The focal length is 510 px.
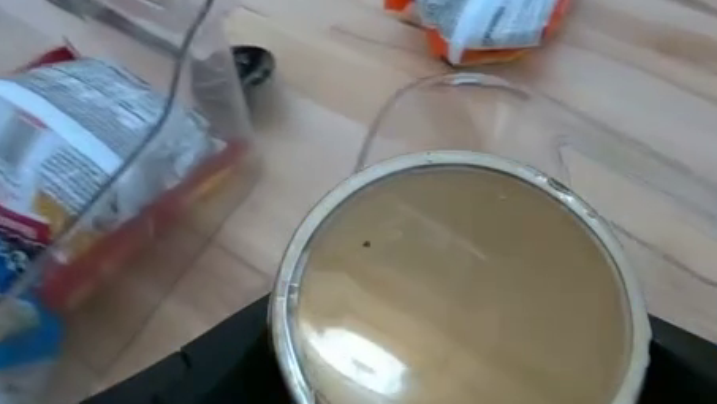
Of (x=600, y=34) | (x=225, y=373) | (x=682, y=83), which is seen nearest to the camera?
(x=225, y=373)

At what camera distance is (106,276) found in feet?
0.792

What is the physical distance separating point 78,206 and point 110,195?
1.2 centimetres

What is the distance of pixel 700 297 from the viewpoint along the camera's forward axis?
222mm

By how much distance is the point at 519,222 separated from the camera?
87 millimetres

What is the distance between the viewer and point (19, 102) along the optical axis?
0.238 metres

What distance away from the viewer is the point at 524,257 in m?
0.085

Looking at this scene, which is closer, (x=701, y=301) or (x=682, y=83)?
(x=701, y=301)

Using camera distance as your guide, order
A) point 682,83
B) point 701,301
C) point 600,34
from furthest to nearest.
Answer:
point 600,34 > point 682,83 > point 701,301

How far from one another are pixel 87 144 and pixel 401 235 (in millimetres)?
186

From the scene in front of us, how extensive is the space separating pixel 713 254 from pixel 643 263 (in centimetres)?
3.4

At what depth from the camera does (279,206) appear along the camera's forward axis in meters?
0.268

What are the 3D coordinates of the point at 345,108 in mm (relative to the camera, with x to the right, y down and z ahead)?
(-6, -52, 295)

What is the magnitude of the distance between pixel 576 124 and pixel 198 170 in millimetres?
198

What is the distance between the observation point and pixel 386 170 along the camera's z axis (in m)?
0.093

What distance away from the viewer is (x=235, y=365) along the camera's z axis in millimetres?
71

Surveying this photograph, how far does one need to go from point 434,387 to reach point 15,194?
0.216m

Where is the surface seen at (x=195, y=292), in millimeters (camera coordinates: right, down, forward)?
(-77, 43, 250)

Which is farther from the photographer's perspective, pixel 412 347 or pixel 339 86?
pixel 339 86

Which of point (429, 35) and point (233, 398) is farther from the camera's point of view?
point (429, 35)

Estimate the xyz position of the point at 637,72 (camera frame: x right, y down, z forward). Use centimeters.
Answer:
(16.0, -7.5, 28.6)

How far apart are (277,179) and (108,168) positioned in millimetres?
81

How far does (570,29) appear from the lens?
0.307 metres
